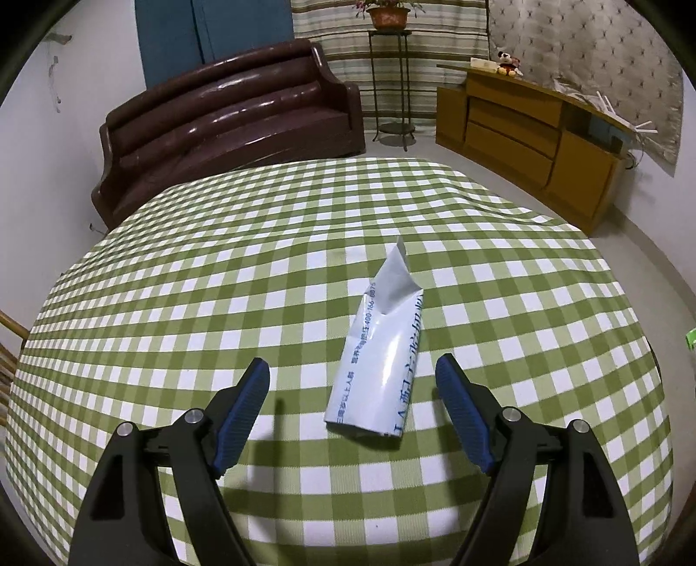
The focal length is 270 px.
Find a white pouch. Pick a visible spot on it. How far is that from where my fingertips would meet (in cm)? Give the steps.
Where the fingertips would meet: at (351, 362), depth ≈ 13.1 cm
White pouch: at (370, 394), depth ≈ 11.4 cm
Forward = object depth - fingertip depth = 11.4 - 13.1 = -1.7 cm
Right of the fingertips ≈ 0.9 cm
Down from the fingertips ≈ 1.1 cm
Distance = sqrt(forward^2 + right^2 + down^2) = sqrt((-1.7)^2 + 0.9^2 + 1.1^2) = 2.2 cm
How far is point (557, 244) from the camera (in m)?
0.185
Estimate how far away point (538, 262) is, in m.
0.170
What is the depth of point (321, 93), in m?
1.634
